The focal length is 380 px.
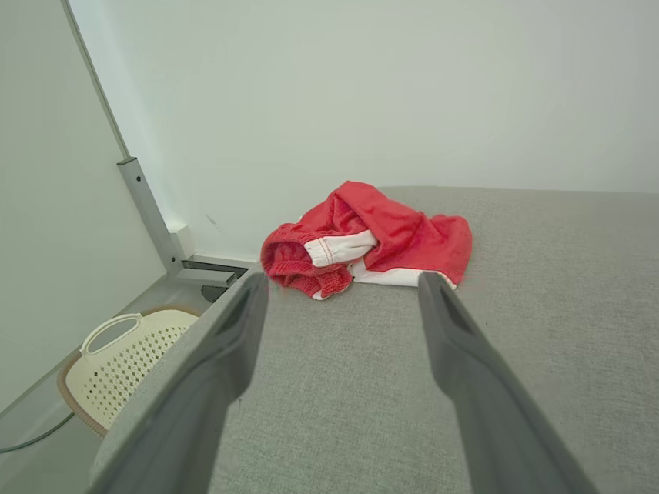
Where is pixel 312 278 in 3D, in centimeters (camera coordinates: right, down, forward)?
(-1.5, 3.0, 34.6)

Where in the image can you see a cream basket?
(130,349)

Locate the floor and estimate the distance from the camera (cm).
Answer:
(21,473), 70.5 cm

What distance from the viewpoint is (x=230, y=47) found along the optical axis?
30.06 inches

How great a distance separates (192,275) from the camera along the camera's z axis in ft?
3.303

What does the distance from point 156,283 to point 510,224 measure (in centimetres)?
89.6

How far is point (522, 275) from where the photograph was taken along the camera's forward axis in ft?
1.036

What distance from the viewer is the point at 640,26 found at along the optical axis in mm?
498

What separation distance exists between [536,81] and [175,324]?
0.771m

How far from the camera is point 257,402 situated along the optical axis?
0.266m

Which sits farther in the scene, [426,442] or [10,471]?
[10,471]

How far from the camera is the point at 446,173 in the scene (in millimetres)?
697

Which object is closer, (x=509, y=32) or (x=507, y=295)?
(x=507, y=295)

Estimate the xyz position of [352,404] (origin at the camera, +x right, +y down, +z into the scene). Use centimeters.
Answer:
(1.6, 10.7, 24.8)

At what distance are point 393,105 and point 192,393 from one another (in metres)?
0.689

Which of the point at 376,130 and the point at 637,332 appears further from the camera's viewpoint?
the point at 376,130

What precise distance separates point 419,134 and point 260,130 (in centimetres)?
33.8

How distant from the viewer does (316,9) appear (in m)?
0.667

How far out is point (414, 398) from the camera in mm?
242
